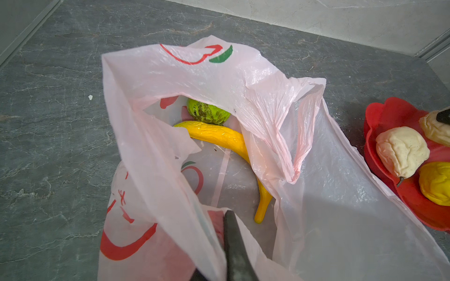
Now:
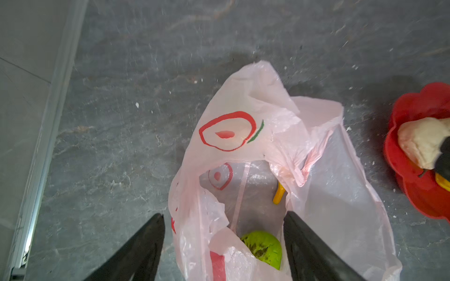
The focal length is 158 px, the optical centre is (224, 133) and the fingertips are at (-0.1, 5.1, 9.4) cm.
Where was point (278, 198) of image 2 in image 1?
[262, 213]
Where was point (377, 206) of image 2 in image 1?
[392, 200]
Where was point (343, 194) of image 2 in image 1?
[347, 196]
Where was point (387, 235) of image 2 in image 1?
[423, 239]
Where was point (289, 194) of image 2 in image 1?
[277, 202]
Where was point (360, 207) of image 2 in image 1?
[370, 208]
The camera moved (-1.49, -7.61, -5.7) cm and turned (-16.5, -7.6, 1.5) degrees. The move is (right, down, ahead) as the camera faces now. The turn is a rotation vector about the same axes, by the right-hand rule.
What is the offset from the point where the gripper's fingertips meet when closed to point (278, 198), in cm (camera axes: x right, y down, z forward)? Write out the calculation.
Match in image 1: (262, 213)
Lens distortion: small
Without the rotation = (262, 213) rotated by (16.5, 7.6, -1.5) degrees = (282, 163)
Disparity in y = 163 - 198 = -35 px
Pixels from centre = 163 - 133 = 30 px
Depth = (focal length × move down - pixels from centre × move ahead) / disparity = (158 × (-7.61) - 30 × (-5.7)) / (-35) = (-1202.38 - (-171)) / (-35) = -1031.38 / (-35) = 29.5 cm
Right of the camera ≈ 10.1 cm
Down from the camera ≈ 11.3 cm
From the fingertips = (right, down, depth) - fingertips = (10.1, 11.3, 29.5) - (-0.1, 5.1, 9.4) = (10.2, 6.2, 20.1) cm
Between the fingers? no
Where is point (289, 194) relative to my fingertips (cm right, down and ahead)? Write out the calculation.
Match in image 1: (277, 202)
Lens distortion: small
Without the rotation = (277, 202) rotated by (16.5, 7.6, -1.5) degrees = (298, 153)
Disparity in y = 153 - 194 = -41 px
Pixels from centre = 153 - 133 = 20 px
Depth = (focal length × move down - pixels from centre × move ahead) / disparity = (158 × (-7.61) - 20 × (-5.7)) / (-41) = (-1202.38 - (-114)) / (-41) = -1088.38 / (-41) = 26.5 cm
Right of the camera ≈ 10.9 cm
Down from the camera ≈ 9.7 cm
From the fingertips = (right, down, depth) - fingertips = (10.9, 9.7, 26.5) - (-0.1, 5.1, 9.4) = (11.0, 4.6, 17.1) cm
Between the fingers? no
